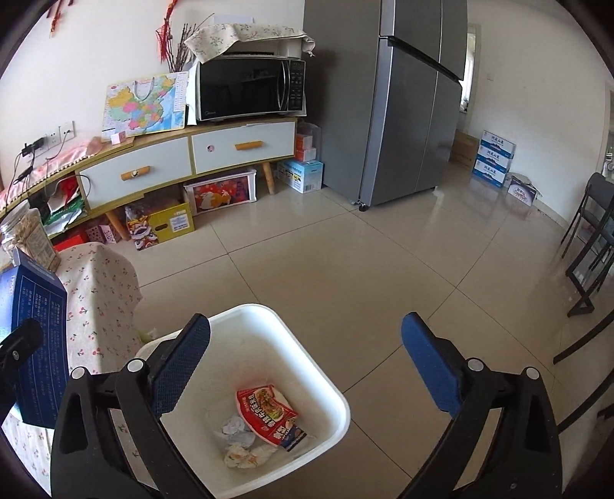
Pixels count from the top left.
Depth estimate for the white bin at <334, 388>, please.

Estimated at 9.3 inches.

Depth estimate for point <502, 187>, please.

Estimated at 75.6 inches.

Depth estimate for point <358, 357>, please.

Estimated at 21.4 inches.

